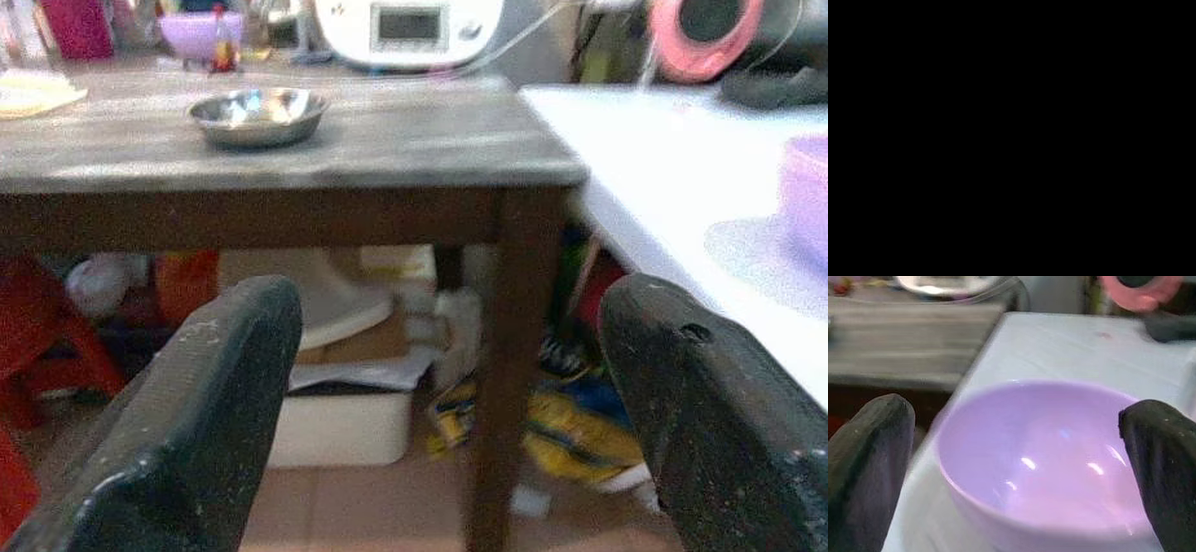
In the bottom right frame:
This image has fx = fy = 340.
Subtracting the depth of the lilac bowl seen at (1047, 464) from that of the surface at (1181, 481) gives -18.4 centimeters.
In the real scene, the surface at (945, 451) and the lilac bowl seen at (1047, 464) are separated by 9.1 centimeters, point to point.
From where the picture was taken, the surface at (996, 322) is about 63.5 centimeters away.
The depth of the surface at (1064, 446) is 26.1 centimeters.
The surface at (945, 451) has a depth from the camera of 19.8 centimeters.
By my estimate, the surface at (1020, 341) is 54.0 centimeters from the camera.
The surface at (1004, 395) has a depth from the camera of 24.9 centimeters.
